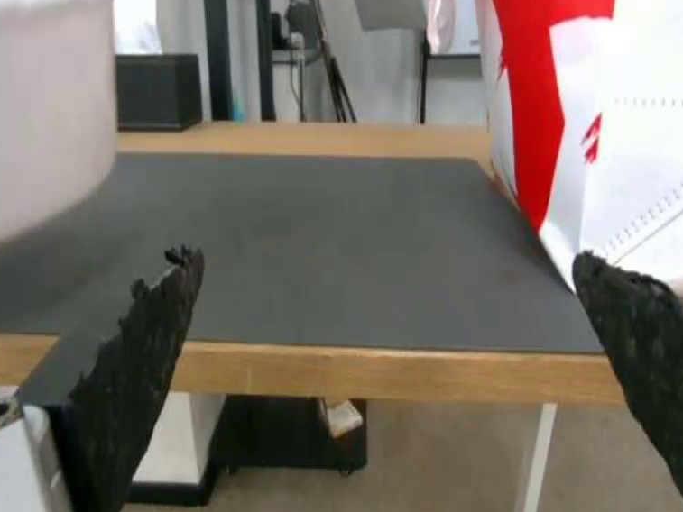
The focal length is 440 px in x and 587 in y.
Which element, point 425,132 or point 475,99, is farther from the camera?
point 475,99

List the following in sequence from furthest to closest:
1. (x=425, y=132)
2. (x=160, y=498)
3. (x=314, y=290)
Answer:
(x=160, y=498) → (x=425, y=132) → (x=314, y=290)

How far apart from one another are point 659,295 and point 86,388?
0.387ft

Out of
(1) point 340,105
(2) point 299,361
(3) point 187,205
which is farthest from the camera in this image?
(1) point 340,105

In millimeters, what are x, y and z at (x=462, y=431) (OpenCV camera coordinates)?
(386, 418, 1373)

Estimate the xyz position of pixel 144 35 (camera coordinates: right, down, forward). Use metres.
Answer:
(-0.350, -0.295, 0.782)

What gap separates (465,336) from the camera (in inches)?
10.86

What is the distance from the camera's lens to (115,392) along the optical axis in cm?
8.6

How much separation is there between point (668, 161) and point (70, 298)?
40.6cm

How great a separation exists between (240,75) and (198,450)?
783mm

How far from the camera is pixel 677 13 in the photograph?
0.805 feet

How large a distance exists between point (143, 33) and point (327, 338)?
698 mm

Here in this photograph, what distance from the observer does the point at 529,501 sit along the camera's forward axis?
3.251ft

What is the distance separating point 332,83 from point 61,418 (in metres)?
2.81

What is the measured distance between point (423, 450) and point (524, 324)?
43.80 inches

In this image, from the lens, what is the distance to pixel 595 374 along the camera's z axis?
0.26 m

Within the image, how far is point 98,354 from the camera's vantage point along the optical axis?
82mm

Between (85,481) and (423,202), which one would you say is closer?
(85,481)

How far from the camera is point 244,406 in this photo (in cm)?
135.1

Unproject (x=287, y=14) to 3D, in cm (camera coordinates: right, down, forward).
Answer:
(-29.9, -100.9, 243.8)

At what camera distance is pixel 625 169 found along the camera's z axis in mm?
271

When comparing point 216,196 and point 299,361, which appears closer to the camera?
point 299,361

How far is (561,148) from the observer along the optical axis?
0.28 meters
